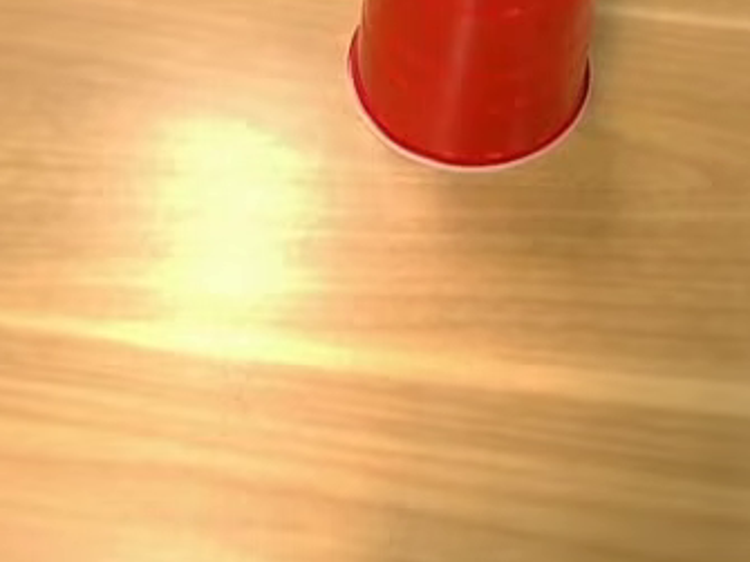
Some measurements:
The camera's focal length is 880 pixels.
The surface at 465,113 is 1 in above the table.
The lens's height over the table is 11 in.
